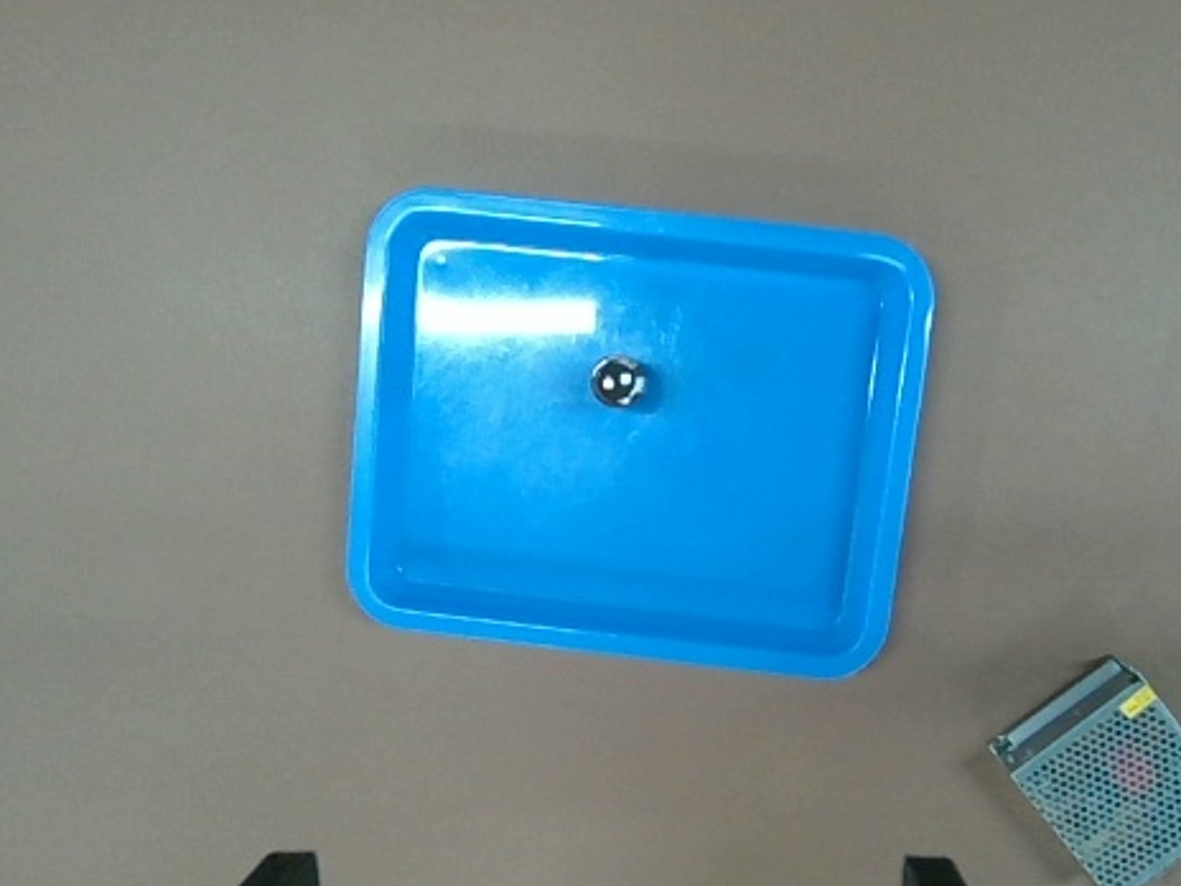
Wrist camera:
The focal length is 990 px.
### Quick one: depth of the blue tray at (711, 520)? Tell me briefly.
The blue tray at (711, 520) has a depth from the camera of 621 millimetres.

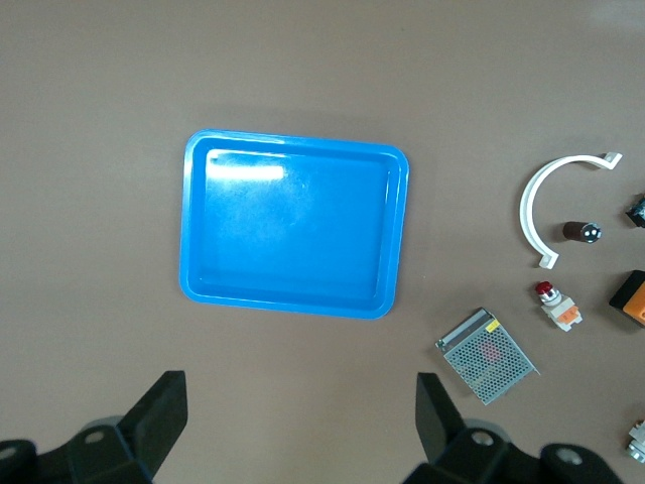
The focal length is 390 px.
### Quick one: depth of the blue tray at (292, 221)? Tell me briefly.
The blue tray at (292, 221) has a depth from the camera of 616 millimetres.

